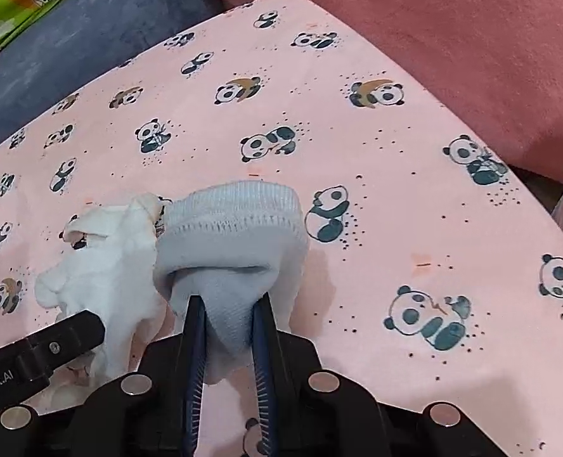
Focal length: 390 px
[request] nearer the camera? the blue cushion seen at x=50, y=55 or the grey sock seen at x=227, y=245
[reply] The grey sock, it seems.
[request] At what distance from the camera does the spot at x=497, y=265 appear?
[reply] Depth: 15.5 centimetres.
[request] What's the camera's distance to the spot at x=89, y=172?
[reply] Looks like 26.9 centimetres.
